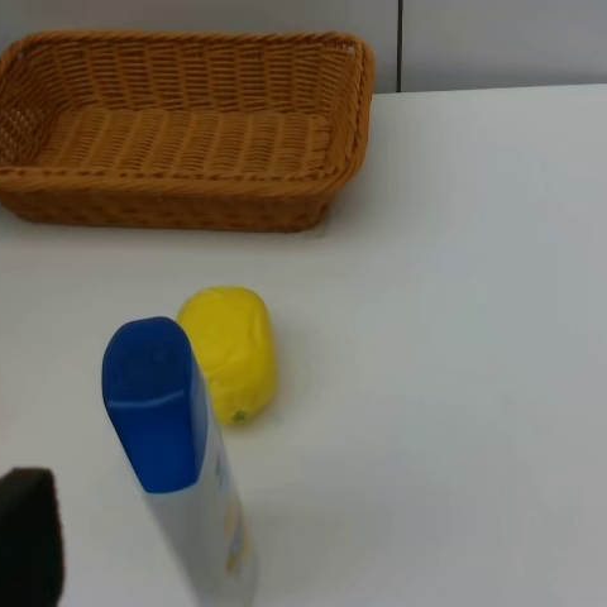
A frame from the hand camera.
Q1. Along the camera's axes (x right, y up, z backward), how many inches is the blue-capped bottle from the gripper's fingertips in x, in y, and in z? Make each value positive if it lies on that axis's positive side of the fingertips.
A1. (-2.3, 0.2, -5.0)

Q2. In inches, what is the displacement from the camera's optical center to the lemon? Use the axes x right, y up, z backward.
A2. (-2.1, -0.3, -16.8)

